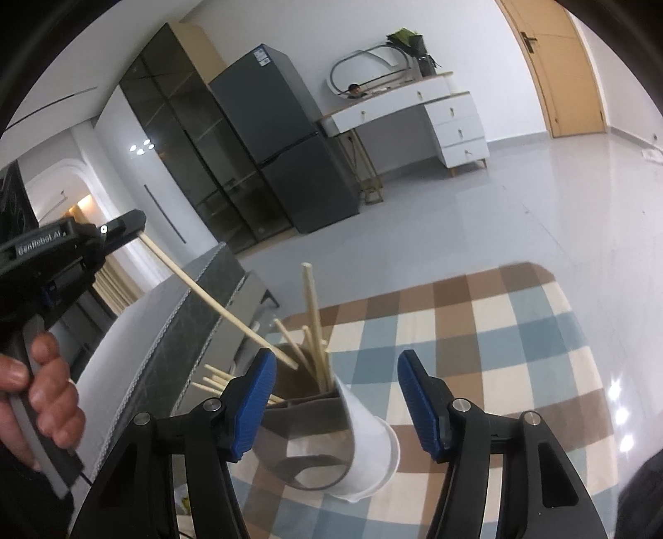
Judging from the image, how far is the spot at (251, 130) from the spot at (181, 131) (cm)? 72.2
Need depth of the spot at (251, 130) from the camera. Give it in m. 1.391
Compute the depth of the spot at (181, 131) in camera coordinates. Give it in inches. 58.1
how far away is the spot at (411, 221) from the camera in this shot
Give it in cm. 135.6
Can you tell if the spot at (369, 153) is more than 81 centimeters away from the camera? Yes.
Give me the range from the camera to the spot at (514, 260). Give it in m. 0.802
